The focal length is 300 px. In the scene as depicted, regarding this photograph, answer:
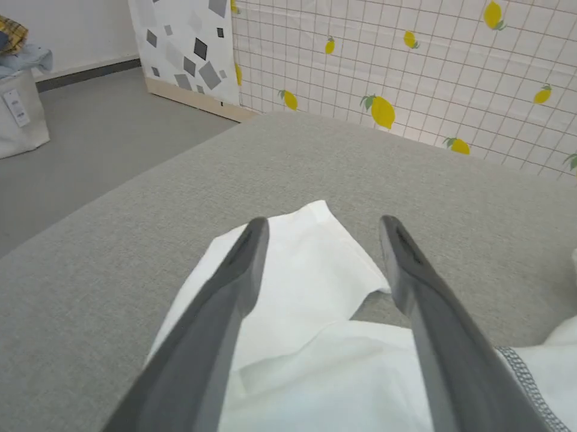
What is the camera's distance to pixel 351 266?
0.22 meters

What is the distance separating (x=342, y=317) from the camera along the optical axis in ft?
0.64

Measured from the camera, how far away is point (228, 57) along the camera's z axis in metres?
1.08

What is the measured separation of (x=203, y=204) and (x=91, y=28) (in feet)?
5.77

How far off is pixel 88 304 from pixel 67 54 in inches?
69.71

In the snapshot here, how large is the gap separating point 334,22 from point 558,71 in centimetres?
59.2

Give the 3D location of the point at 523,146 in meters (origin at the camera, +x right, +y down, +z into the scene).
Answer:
(0.647, -0.191, 0.737)

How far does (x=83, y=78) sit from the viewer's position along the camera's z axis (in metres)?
1.55

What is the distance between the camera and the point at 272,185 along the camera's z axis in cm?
31.6

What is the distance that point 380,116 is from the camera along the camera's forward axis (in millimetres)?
908

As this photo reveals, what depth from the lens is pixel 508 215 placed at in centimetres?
27.4

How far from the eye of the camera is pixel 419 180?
0.32 metres

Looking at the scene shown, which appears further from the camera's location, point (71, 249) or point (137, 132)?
point (137, 132)

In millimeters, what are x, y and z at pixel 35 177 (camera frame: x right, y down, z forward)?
(-786, -119, 950)

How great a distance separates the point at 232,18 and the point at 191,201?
953mm

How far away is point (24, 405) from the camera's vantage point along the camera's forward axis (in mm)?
168

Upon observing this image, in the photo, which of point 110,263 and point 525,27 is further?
point 525,27

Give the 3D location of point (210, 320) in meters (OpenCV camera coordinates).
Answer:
(-0.019, 0.025, 0.073)

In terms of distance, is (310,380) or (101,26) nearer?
(310,380)

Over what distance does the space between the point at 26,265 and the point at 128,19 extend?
6.042ft

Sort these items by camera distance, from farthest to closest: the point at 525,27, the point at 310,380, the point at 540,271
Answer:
the point at 525,27 → the point at 540,271 → the point at 310,380

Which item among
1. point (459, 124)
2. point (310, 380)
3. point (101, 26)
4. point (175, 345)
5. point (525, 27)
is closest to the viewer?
point (175, 345)

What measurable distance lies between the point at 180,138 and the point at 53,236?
949 millimetres
